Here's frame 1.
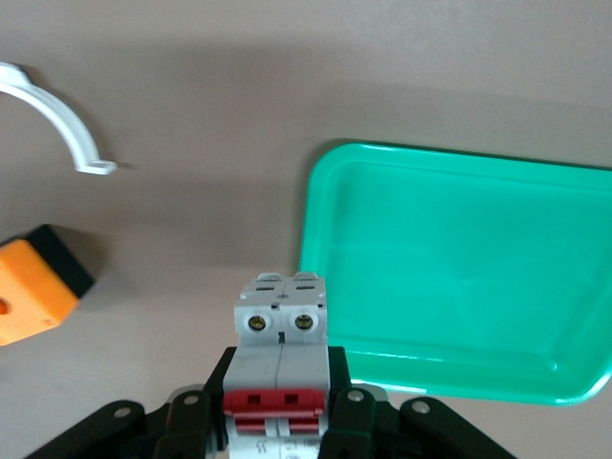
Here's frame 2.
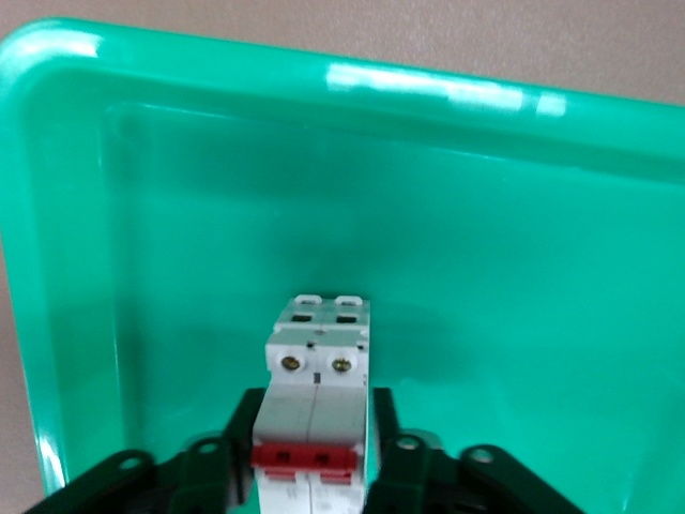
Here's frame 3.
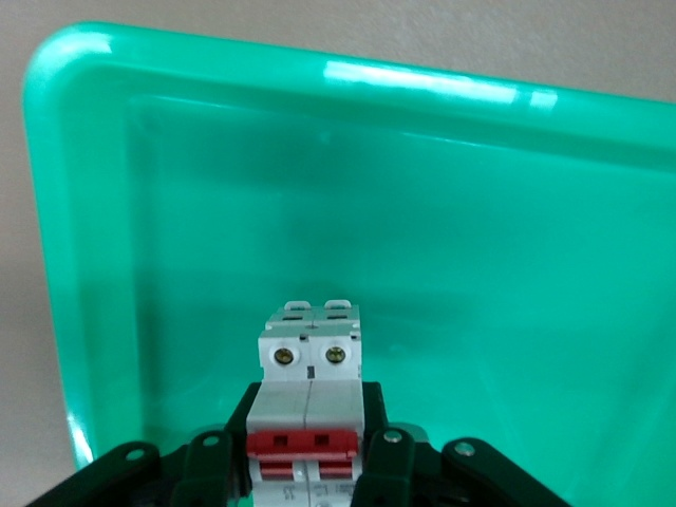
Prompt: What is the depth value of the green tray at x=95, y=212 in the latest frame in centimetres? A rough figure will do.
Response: 18

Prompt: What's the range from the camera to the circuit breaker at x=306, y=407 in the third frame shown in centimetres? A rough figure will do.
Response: 13

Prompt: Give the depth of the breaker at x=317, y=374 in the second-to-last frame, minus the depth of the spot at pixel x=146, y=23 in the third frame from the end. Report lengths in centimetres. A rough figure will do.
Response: -12

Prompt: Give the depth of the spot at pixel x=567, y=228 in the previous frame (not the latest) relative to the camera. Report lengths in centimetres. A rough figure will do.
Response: 16

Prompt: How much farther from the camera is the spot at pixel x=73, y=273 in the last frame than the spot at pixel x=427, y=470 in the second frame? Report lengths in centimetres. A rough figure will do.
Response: 8

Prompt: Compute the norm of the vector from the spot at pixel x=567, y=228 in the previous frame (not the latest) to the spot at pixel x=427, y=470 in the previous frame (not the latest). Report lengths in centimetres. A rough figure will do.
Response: 11

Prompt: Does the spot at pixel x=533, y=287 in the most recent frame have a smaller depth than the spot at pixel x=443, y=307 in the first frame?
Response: Yes

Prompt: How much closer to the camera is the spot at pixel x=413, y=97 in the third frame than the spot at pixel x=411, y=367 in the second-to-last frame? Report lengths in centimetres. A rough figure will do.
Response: 4

